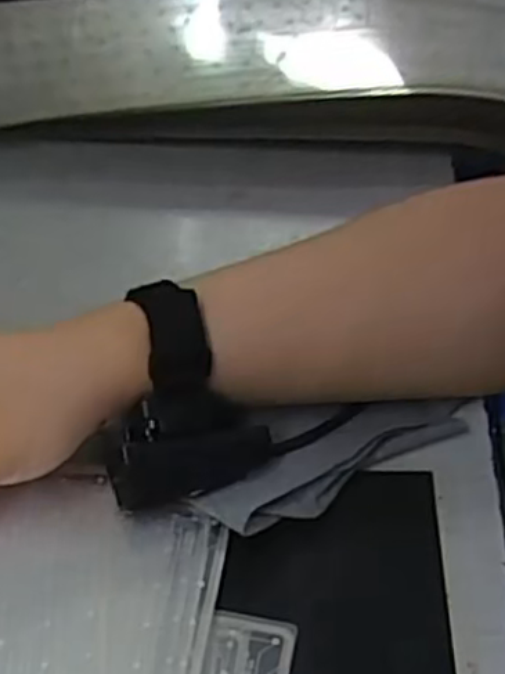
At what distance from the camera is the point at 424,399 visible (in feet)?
1.380

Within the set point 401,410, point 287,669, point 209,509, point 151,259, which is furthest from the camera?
point 151,259

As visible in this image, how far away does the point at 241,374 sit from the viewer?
381 millimetres

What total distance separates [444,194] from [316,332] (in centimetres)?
9.9

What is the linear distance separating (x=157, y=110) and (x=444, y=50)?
0.587 feet

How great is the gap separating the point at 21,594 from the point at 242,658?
9.8cm

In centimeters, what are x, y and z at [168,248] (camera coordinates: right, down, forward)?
(-5.6, -5.5, 56.6)

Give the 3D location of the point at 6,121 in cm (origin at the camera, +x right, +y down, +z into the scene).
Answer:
(-16.7, -14.2, 59.2)

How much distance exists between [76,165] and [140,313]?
0.844 feet

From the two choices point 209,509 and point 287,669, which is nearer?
point 287,669

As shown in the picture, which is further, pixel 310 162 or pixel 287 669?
pixel 310 162

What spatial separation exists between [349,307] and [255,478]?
0.084 metres

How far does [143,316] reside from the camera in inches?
14.73

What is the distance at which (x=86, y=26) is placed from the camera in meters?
0.629

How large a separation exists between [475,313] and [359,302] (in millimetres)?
55

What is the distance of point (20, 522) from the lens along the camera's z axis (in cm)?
36.7

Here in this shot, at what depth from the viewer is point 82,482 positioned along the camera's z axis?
386 millimetres

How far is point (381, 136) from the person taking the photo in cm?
57.6

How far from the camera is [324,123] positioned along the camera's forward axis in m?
0.569

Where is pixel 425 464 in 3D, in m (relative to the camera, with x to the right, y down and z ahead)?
(0.081, 0.061, 0.408)

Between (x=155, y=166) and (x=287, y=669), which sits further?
(x=155, y=166)

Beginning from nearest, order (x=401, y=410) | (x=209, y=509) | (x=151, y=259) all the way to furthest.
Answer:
(x=209, y=509)
(x=401, y=410)
(x=151, y=259)

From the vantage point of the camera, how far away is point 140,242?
1.865ft
